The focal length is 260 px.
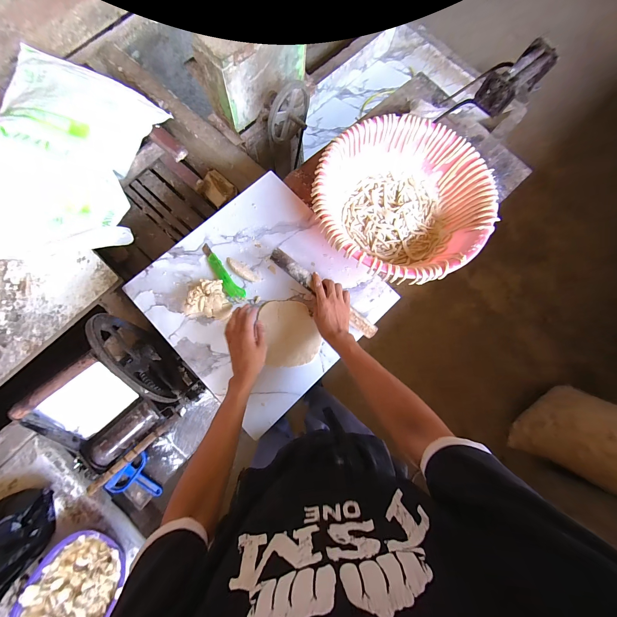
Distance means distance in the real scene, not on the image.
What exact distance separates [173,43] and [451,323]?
209.0 cm

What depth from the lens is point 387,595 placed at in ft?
0.687

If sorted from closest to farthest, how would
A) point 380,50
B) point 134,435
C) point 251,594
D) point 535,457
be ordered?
point 251,594 → point 134,435 → point 535,457 → point 380,50

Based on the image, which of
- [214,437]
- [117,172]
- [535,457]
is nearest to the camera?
[214,437]

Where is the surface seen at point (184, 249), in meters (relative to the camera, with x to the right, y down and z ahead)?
(-0.319, -0.153, 0.675)

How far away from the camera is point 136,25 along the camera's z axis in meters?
1.142

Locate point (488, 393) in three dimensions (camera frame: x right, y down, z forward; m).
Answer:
(1.077, 0.508, 1.559)

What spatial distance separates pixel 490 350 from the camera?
1534mm

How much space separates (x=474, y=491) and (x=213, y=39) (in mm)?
1115

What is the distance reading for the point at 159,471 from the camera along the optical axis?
763mm

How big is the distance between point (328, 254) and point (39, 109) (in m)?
0.959

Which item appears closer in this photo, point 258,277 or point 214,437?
point 214,437

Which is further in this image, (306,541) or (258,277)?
(258,277)

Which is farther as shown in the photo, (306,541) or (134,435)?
(134,435)

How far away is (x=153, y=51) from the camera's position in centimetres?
122.0

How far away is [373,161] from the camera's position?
2.356ft

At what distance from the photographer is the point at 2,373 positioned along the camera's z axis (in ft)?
2.582

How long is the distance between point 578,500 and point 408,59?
110.10 inches

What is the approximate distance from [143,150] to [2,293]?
0.666 metres

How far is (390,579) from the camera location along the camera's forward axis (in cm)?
22.3

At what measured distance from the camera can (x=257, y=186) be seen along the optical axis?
2.334 feet

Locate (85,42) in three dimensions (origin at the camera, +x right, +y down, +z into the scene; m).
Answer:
(-0.929, -1.110, 1.088)

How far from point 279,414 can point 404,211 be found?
613mm
